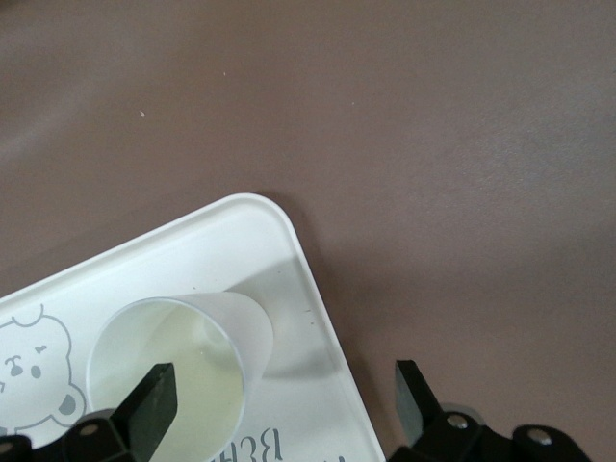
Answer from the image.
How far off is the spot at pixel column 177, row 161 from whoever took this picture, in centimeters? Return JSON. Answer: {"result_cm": 25.3}
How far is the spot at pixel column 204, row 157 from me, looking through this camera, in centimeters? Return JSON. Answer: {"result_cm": 25.0}
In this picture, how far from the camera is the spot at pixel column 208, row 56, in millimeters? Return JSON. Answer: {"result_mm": 249}
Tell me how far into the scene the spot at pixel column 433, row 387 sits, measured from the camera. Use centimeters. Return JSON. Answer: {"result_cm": 22.5}
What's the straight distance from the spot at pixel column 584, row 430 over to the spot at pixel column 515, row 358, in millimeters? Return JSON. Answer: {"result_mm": 53}
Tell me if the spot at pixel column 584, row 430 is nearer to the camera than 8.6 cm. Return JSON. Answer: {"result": false}
